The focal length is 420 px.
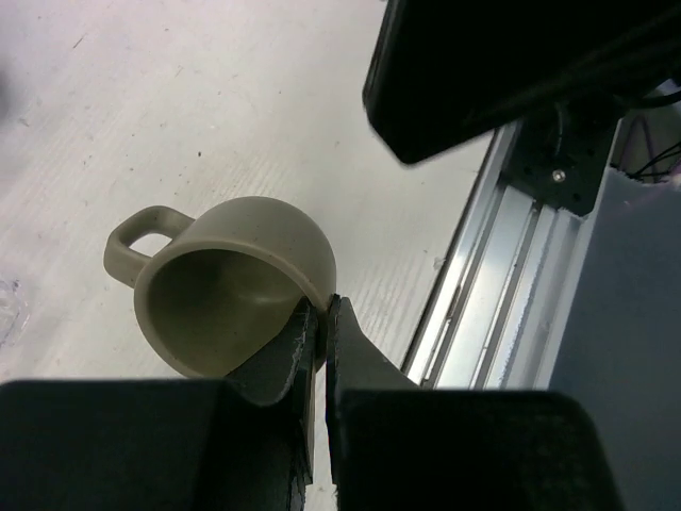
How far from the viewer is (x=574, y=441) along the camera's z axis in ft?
0.11

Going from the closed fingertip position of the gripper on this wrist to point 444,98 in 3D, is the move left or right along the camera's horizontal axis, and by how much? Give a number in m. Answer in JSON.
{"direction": "right", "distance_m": 0.022}

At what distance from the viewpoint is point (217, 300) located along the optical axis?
6.68 inches

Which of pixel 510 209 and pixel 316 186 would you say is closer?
pixel 316 186

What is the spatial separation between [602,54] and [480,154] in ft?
0.87

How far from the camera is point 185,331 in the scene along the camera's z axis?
153 mm

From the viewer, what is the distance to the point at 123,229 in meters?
0.15

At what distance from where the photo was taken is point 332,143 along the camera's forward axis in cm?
28.2

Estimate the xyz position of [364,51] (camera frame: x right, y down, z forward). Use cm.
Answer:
(1.3, -15.3, 30.5)

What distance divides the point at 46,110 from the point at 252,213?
0.20 metres

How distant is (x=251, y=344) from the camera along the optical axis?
16.6cm

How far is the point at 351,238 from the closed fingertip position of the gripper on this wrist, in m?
0.13

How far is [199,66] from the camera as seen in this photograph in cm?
27.7

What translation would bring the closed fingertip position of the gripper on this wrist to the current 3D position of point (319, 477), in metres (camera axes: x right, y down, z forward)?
(-0.007, 0.097, 0.081)

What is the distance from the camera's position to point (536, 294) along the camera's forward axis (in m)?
0.28

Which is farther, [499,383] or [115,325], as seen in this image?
[499,383]

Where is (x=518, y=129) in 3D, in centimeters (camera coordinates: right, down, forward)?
(12.6, -9.5, 30.3)

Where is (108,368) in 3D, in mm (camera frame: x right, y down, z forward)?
(-130, 60, 223)

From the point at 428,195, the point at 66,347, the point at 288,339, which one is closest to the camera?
the point at 288,339

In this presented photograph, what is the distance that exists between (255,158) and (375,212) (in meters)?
0.09

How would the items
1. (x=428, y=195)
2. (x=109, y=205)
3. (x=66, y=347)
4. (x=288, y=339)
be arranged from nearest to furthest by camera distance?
(x=288, y=339) < (x=66, y=347) < (x=109, y=205) < (x=428, y=195)

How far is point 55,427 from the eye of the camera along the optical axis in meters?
0.03

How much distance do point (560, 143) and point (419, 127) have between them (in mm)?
282

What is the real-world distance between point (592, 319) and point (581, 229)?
6.5cm

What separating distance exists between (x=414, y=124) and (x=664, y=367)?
0.32 metres

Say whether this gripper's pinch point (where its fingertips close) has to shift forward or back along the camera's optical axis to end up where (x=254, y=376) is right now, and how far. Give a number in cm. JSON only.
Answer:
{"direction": "back", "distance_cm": 5.6}
